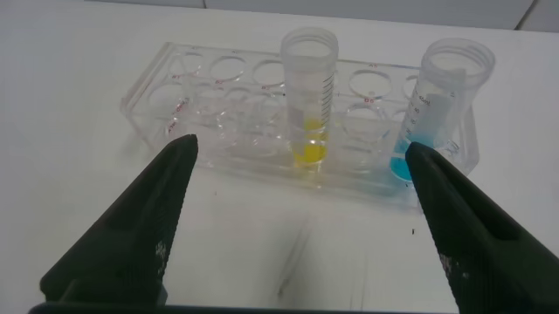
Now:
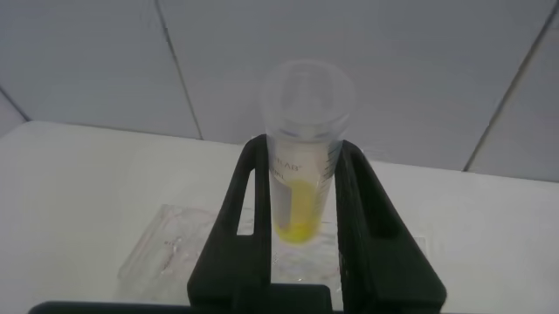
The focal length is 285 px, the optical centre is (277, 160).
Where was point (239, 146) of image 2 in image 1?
[250, 15]
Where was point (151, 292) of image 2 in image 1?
[161, 150]
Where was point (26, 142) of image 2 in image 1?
[0, 16]
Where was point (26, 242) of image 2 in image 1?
[18, 109]
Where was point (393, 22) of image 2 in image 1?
out of view
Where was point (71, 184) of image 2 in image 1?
[59, 55]
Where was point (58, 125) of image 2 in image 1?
out of view
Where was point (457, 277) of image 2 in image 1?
[501, 132]
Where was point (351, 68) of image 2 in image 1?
out of view
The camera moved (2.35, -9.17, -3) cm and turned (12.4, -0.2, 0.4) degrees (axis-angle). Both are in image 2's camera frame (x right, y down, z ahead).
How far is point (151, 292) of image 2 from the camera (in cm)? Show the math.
In image 1: (161, 150)
Lens distortion: small
Corrected for the turn = (161, 150) rotated by (-12.4, 0.2, -0.4) degrees = (160, 213)
Parallax in y = 213 - 292 = -79 px
Pixels from centre = 213 - 160 = 53 px
Depth = (focal length × move down - pixels from centre × move ahead) / parallax = (285 × (-9.17) - 53 × (-3)) / (-79) = (-2613.45 - (-159)) / (-79) = -2454.45 / (-79) = 31.1 cm
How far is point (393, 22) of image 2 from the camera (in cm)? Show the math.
In image 1: out of view, so can't triangulate
Estimated depth ≈ 28.3 cm
